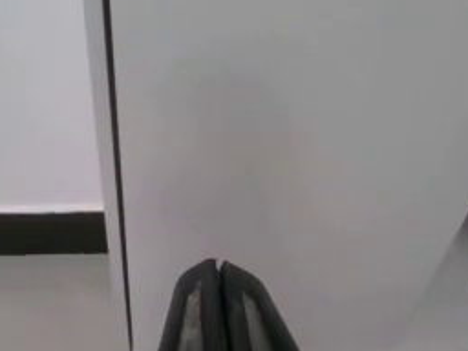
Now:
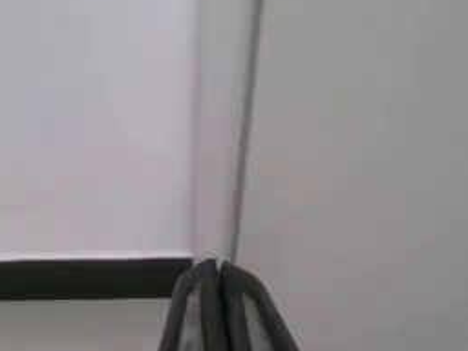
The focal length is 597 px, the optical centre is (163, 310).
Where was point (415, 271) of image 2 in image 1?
[339, 256]
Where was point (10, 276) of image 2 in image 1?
out of view
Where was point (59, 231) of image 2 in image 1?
out of view
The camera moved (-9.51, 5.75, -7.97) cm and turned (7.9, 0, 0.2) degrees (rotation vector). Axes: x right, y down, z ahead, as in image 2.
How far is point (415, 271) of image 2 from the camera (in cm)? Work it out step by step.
Match in image 1: (339, 256)
Lens distortion: small
Without the rotation = (339, 256) rotated by (-7.9, 0, -0.2) degrees = (338, 338)
Parallax in x = 338 − 415 = -77 px
Pixels from centre = 338 − 163 = 175 px
Depth = (focal length × move right − pixels from centre × move ahead) ÷ parallax = (597 × (-9.51) − 175 × (-7.97)) ÷ (-77) = (-5677.47 − (-1394.75)) ÷ (-77) = -4282.72 ÷ (-77) = 55.6 cm
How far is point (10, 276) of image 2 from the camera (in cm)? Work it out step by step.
Match in image 1: out of view, so can't triangulate
Depth ≈ 88.0 cm
